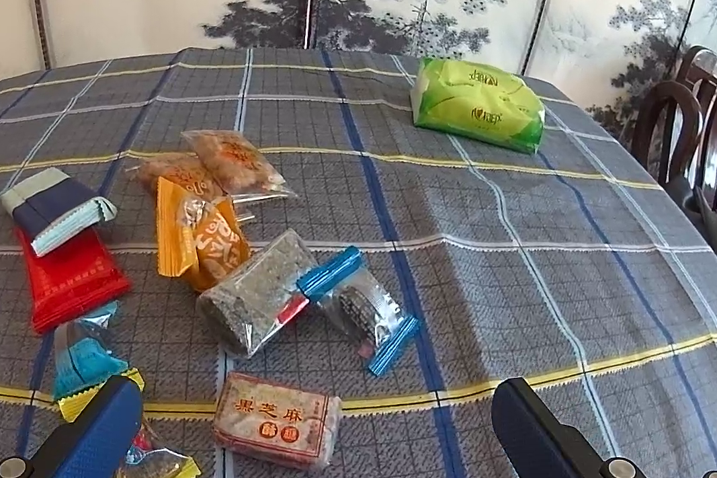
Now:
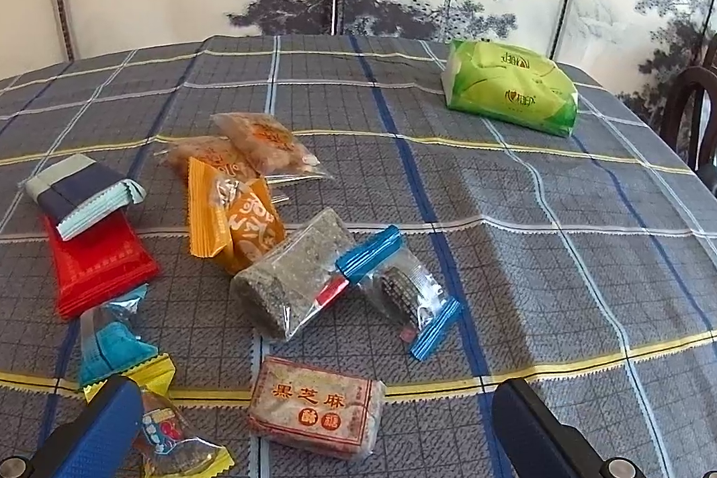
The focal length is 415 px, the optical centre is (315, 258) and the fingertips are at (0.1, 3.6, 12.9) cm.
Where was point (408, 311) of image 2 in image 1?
[365, 329]
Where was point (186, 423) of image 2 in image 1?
[155, 435]
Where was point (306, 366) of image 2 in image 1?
[268, 381]
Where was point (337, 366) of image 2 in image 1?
[297, 381]
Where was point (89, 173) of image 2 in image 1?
[62, 188]
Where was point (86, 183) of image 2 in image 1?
[59, 198]
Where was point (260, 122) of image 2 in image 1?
[228, 140]
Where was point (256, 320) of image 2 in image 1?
[220, 337]
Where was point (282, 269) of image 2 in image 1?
[245, 288]
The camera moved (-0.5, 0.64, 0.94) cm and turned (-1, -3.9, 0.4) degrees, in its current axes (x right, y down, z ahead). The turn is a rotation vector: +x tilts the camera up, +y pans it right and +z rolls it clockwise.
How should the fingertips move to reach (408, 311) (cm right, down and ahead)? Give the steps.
Match in image 1: (365, 329)
Lens distortion: small
Corrected for the turn = (365, 329) rotated by (1, 3.9, -0.4) degrees = (394, 322)
Parallax in x = 394 − 408 = -14 px
Pixels from centre = 394 − 315 = 79 px
Depth = (focal length × move right − pixels from centre × move ahead) / parallax = (415 × (-0.5) − 79 × 0.94) / (-14) = (-207.5 − 74.26) / (-14) = -281.76 / (-14) = 20.1 cm
Right of the camera = (x − centre x) × depth / focal length = (408 − 315) × 20.1 / 415 = 4.5 cm
Down from the camera = (y − centre y) × depth / focal length = (311 − 258) × 20.1 / 415 = 2.6 cm
From the fingertips = (right, down, depth) − fingertips = (4.5, 2.6, 20.1) − (0.1, 3.6, 12.9) = (4.4, -1.0, 7.2) cm
Between the fingers? no
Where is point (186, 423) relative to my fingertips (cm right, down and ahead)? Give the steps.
Match in image 1: (155, 435)
Lens distortion: too large to triangulate
Depth ≈ 15.3 cm
Right of the camera ≈ -5.3 cm
Down from the camera ≈ 6.7 cm
From the fingertips = (right, down, depth) − fingertips = (-5.3, 6.7, 15.3) − (0.1, 3.6, 12.9) = (-5.4, 3.1, 2.4) cm
Between the fingers? no
